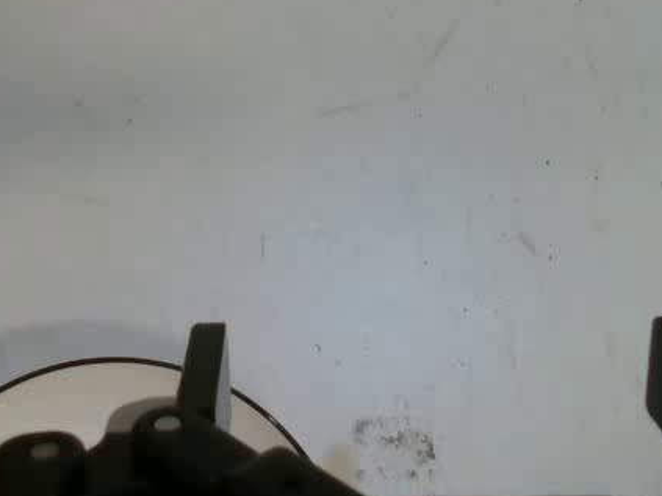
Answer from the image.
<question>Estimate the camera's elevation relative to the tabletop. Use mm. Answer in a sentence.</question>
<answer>It's 411 millimeters up.</answer>
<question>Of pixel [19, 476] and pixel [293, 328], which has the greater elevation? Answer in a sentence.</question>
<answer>It's pixel [19, 476].</answer>
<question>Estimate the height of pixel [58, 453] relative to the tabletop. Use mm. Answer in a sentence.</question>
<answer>It's 286 millimeters up.</answer>
